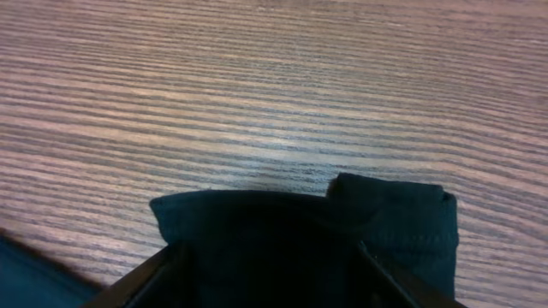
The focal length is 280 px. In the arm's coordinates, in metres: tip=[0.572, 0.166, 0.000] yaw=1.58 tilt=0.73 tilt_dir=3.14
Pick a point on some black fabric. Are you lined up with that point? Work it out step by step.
Black fabric: at (271, 239)
Spot straight below the gripper: (270, 254)
Offset right in the picture ≈ 0.000 m
Offset up in the picture ≈ 0.005 m
Picture right, in the arm's axes = (cos(yaw), sin(yaw)) = (cos(1.58), sin(1.58)) = (-0.009, 1.000)
Picture up, in the arm's axes = (-sin(yaw), cos(yaw)) = (-1.000, -0.009)
Move = offset right × picture right + offset up × picture up = 0.000 × (-0.009, 1.000) + 0.005 × (-1.000, -0.009) = (-0.005, 0.000) m
New position = tip + move = (0.572, 0.166) + (-0.005, 0.000) = (0.567, 0.166) m
Distance to move = √((-0.005)² + 0.000²) = 0.005 m
Lined up (within 0.02 m)? 0.005 < 0.02, so yes
